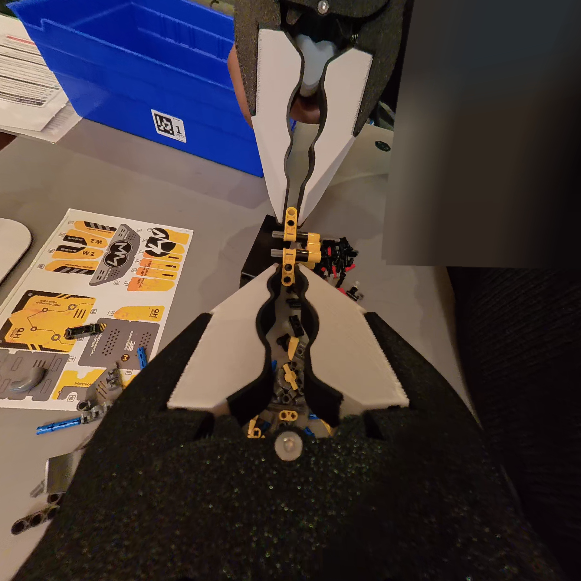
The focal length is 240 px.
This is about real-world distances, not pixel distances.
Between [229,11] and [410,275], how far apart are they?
374.7 cm

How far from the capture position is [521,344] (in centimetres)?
20.7

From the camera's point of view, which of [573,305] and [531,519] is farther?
[531,519]

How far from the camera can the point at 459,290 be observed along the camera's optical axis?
0.321 metres

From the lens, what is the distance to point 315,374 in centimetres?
7.2

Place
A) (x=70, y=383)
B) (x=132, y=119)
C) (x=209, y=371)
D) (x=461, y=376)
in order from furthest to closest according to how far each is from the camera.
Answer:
1. (x=132, y=119)
2. (x=461, y=376)
3. (x=70, y=383)
4. (x=209, y=371)

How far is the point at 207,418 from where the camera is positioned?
61mm

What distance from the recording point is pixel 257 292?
0.353ft

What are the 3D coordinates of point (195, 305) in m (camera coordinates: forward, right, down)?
(0.243, -0.094, 0.015)

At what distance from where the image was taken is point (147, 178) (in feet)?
1.018

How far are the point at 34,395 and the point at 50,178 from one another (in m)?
0.242

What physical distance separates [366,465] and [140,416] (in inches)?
2.14

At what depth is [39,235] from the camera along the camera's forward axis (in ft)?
0.793

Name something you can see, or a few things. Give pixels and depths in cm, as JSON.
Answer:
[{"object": "blue bin", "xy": [126, 78], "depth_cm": 27.8}, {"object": "small yellow building-toy assembly", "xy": [311, 248], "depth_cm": 15.2}]

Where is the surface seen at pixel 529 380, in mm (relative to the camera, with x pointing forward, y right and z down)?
(198, 194, 73)

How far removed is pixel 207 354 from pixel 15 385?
0.670 feet

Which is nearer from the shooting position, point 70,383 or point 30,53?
point 70,383

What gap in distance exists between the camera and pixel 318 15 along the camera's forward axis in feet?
0.429
